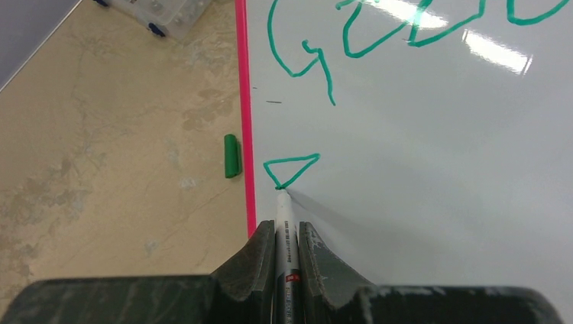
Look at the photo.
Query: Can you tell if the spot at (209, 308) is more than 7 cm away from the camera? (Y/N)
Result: N
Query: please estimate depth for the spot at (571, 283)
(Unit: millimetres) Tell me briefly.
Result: The distance from the camera to the spot at (571, 283) is 158 mm.
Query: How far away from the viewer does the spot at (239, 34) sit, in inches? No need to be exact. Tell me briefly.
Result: The camera is separated from the spot at (239, 34) by 6 in.
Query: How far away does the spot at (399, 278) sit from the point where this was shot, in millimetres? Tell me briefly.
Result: In camera coordinates, the spot at (399, 278) has a depth of 192 mm.
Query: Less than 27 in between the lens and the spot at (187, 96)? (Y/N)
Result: Y
